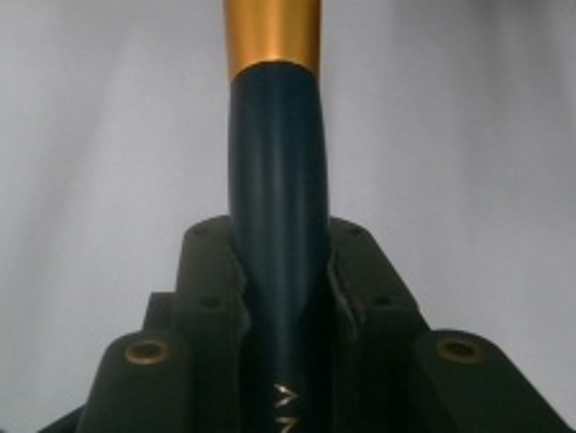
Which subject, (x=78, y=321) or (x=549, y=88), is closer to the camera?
(x=78, y=321)

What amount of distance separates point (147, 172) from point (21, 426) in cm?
9.6

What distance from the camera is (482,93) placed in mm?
264

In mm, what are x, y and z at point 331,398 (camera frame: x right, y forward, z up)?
(6, 83, -27)

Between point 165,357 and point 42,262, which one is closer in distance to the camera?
point 165,357

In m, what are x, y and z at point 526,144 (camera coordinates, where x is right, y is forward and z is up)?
(0.101, 0.252, 0.030)

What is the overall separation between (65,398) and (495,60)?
0.240 meters

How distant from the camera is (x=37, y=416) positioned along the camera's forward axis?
151 millimetres

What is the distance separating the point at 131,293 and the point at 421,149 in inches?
5.20

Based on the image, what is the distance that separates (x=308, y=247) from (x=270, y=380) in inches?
0.79

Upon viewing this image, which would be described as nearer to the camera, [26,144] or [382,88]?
[26,144]

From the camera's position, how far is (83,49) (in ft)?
0.749

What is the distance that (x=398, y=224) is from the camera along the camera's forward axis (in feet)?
0.705

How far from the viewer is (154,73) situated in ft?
0.754

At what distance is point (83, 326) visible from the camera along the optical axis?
16.8cm

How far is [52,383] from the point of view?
157mm

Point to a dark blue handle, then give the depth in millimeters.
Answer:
[275, 178], 81 millimeters

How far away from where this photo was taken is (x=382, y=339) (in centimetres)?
7.5
